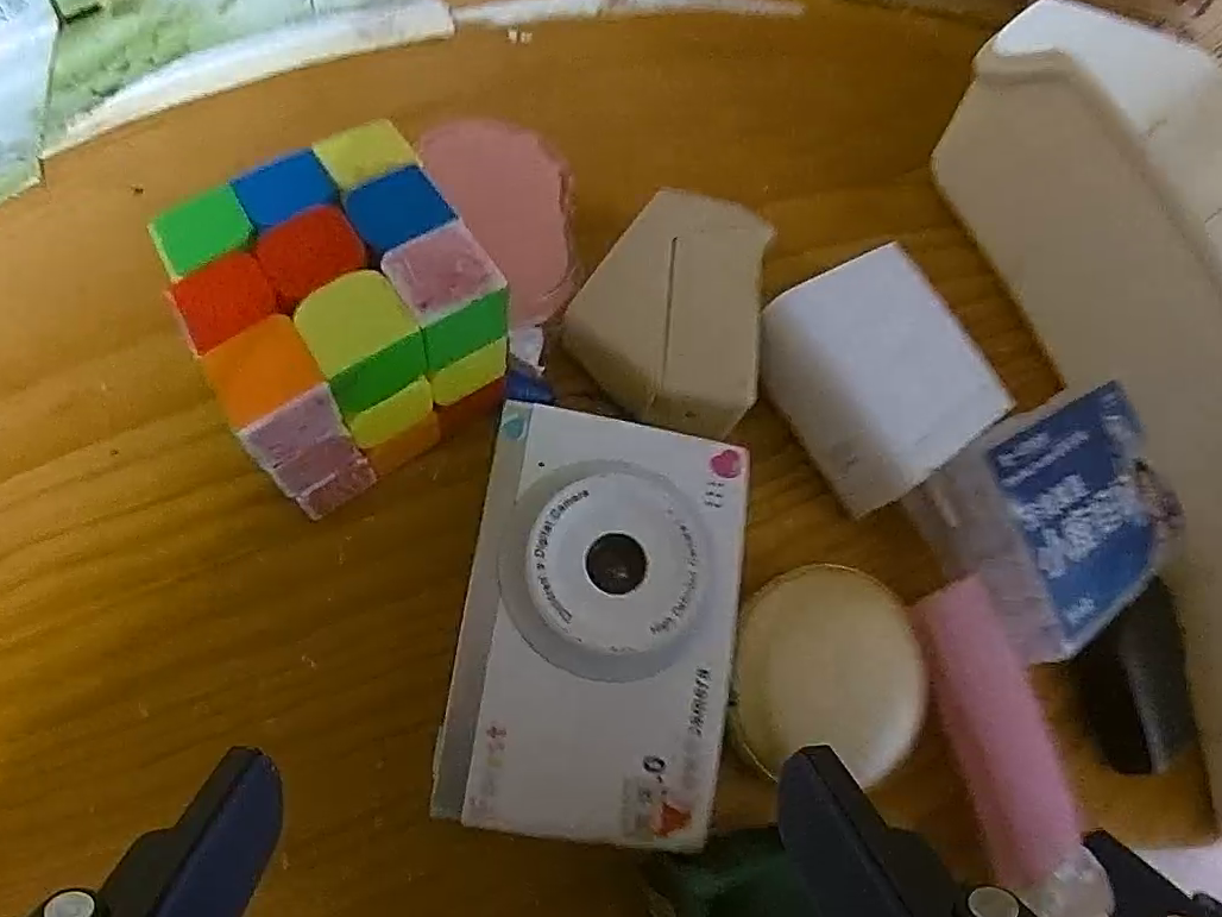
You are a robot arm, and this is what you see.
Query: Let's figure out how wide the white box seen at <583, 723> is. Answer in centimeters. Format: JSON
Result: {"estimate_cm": 5.5}
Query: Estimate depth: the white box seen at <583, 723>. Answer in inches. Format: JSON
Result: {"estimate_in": 5.5}
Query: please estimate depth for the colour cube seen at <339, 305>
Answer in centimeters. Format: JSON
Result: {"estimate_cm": 11.6}
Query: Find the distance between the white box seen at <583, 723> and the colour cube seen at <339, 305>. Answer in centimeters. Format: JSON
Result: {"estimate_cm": 8.9}
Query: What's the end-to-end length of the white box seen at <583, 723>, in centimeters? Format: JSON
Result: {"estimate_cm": 8.6}
